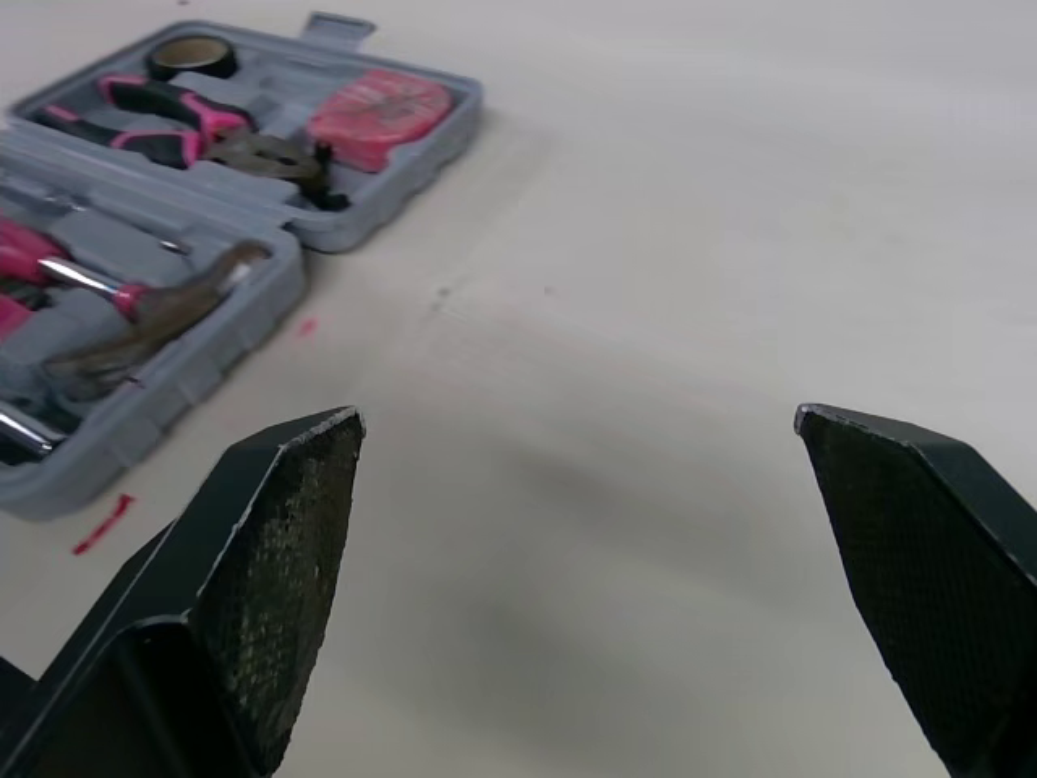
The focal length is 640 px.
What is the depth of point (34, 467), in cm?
16.6
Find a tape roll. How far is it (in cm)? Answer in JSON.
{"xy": [206, 55], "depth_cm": 31.8}
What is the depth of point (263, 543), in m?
0.065
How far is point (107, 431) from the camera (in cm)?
17.1
